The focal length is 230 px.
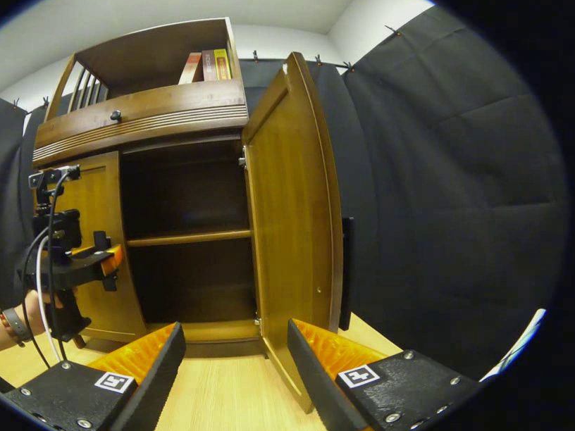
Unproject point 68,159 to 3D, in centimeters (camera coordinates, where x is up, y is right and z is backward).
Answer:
(15.7, -48.5, -31.6)

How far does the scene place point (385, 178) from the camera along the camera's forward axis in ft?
3.601

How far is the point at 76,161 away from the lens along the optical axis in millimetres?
324

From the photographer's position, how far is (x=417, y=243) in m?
0.987

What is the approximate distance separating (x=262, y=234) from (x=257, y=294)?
0.165 metres

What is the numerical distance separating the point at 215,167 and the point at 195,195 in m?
0.140

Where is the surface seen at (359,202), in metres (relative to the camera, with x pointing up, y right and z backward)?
(0.072, 0.360, -1.083)

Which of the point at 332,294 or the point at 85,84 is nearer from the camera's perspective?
the point at 332,294

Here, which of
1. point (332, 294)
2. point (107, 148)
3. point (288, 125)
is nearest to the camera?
point (332, 294)

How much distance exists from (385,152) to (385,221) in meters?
0.401

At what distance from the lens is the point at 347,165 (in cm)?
107.6

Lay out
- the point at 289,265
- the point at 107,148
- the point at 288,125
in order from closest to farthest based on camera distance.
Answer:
the point at 288,125, the point at 289,265, the point at 107,148

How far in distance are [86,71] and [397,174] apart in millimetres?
1522

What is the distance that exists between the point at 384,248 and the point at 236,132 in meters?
1.021

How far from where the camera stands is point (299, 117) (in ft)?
0.638

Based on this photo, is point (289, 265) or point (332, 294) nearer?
point (332, 294)

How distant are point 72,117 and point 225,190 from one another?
59.5cm

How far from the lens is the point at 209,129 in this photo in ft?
1.322

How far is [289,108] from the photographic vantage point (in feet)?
0.698

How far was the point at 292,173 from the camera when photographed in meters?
0.236

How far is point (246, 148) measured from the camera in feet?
1.361

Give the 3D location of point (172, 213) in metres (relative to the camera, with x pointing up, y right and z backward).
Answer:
(0.011, -0.420, -0.754)

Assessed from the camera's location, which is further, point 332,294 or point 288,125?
point 288,125
